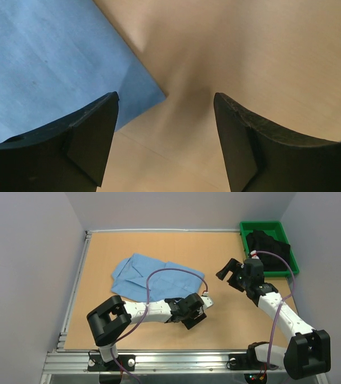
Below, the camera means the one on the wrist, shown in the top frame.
Quick one: lateral offset from the jaws to the shirt near 49,35 (cm)?
left 7.9
Question for the scene: gripper goes 1.3cm ahead in its facing direction — is the shirt near 49,35 still beyond it? Reply YES or NO.
YES.
